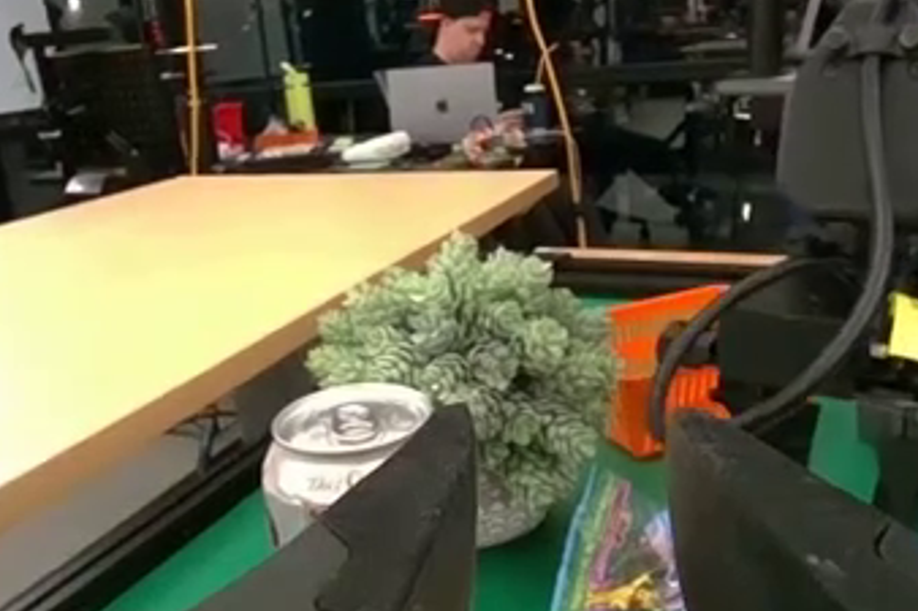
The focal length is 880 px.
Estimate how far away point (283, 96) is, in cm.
286.0
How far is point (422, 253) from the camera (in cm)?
92.9
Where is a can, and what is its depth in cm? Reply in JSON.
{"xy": [346, 424], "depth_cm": 29.8}
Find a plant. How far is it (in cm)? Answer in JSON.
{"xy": [463, 329], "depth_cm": 39.3}
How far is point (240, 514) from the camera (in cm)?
48.1
